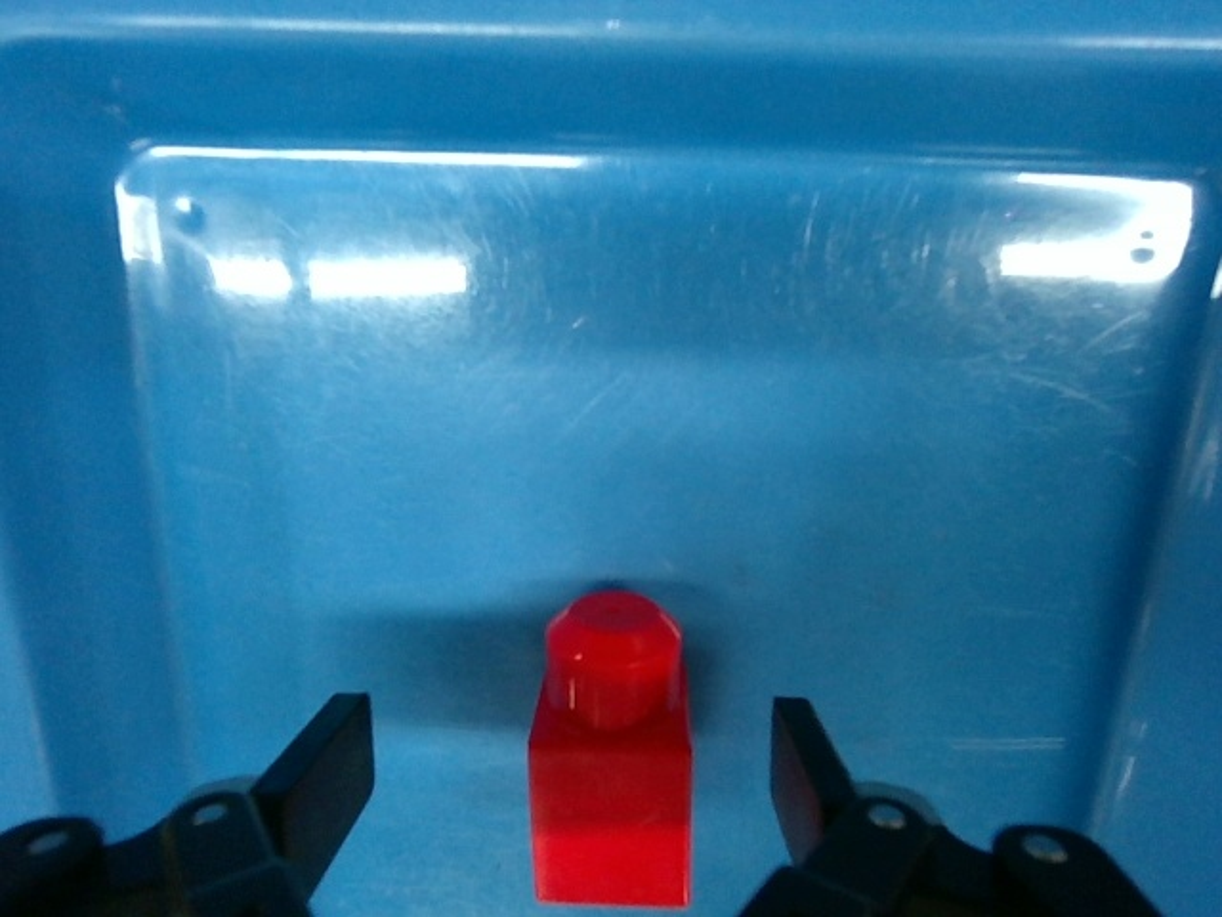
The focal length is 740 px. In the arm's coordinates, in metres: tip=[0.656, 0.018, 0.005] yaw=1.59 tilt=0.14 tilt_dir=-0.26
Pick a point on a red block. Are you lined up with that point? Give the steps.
Red block: pixel (611, 803)
Spot straight below the gripper: (570, 746)
Error right in the image ≈ 0.010 m
Error up in the image ≈ 0.007 m, ignoring height (the point only appears below the landing spot because of the viewpoint)
Image right, in the arm's axes = (cos(yaw), sin(yaw)) = (cos(1.59), sin(1.59)) = (-0.019, 1.000)
Image up, in the arm's axes = (-sin(yaw), cos(yaw)) = (-1.000, -0.019)
Move = error right × image right + error up × image up = 0.010 × (-0.019, 1.000) + 0.007 × (-1.000, -0.019) = (-0.007, 0.010) m
Goal = tip + move = (0.656, 0.018) + (-0.007, 0.010) = (0.649, 0.028) m
Length of the move = √((-0.007)² + 0.010²) = 0.012 m
Lined up (within 0.02 m)? 0.012 < 0.02, so yes
